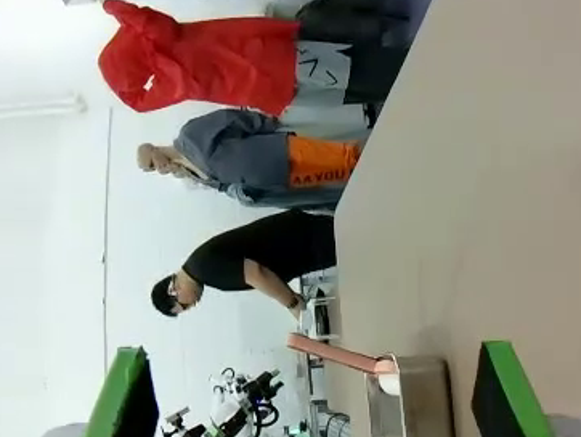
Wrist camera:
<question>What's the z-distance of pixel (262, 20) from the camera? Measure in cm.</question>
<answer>approx. 234.2cm</answer>
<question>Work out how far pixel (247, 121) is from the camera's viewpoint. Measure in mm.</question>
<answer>approx. 3466mm</answer>
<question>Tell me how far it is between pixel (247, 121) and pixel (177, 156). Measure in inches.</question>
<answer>approx. 18.7in</answer>
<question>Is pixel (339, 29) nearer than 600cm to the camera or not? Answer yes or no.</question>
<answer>yes</answer>
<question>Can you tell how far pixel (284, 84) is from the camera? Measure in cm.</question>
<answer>approx. 237.3cm</answer>
